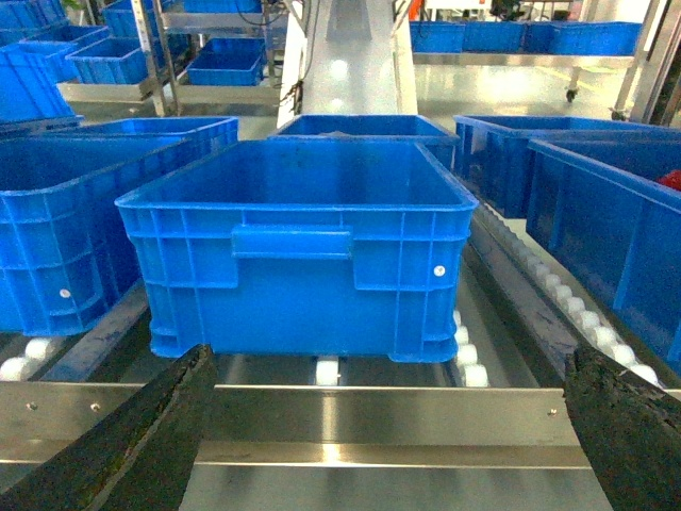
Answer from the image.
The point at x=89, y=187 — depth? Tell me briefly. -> Looks like 45.9 cm.
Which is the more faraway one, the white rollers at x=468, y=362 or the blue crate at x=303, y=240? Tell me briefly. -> Looks like the white rollers.
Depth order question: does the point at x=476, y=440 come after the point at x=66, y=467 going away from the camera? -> yes
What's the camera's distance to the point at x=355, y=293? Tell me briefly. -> About 39.7 cm from the camera.
